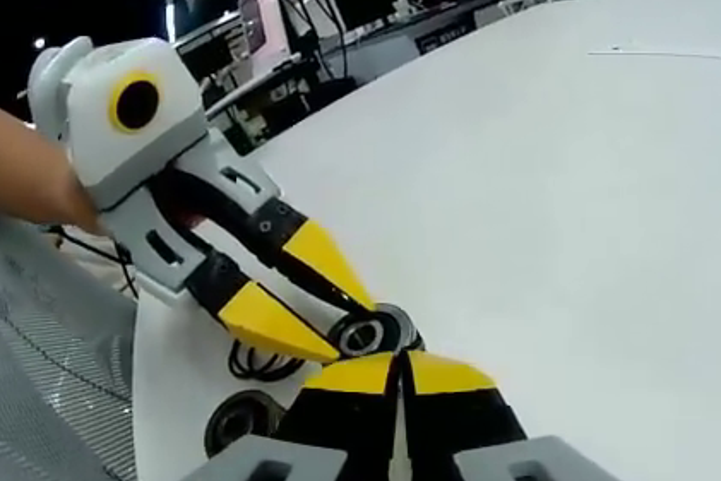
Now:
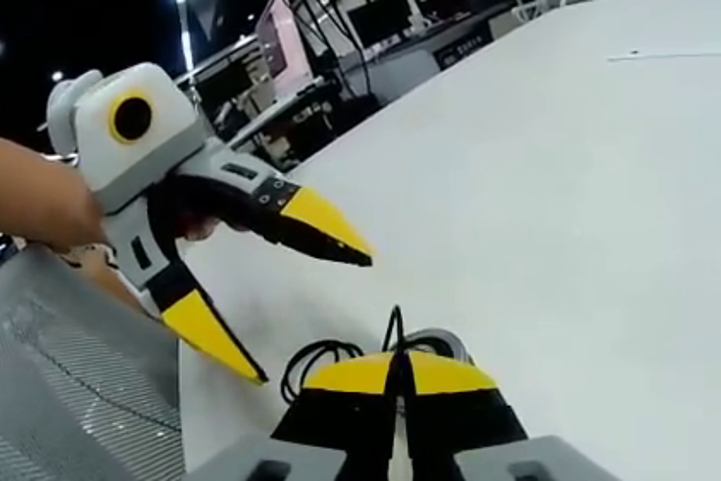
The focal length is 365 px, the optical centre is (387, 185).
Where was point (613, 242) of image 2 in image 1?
[578, 229]
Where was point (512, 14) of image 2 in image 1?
[498, 7]
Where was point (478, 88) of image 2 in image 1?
[455, 73]
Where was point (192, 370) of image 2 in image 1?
[148, 340]
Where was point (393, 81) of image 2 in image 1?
[371, 64]
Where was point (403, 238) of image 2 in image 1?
[364, 215]
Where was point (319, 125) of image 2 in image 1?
[297, 105]
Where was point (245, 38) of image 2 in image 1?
[229, 14]
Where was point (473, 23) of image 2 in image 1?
[458, 13]
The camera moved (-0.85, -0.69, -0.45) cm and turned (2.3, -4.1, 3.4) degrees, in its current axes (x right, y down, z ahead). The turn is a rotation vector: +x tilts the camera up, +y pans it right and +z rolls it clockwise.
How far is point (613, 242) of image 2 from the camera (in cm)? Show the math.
Same point in image 1: (578, 229)
Lens distortion: too large to triangulate
Depth ~ 16.4 cm
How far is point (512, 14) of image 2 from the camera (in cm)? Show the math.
Same point in image 1: (498, 7)
Lens distortion: too large to triangulate
Depth ~ 186.4 cm
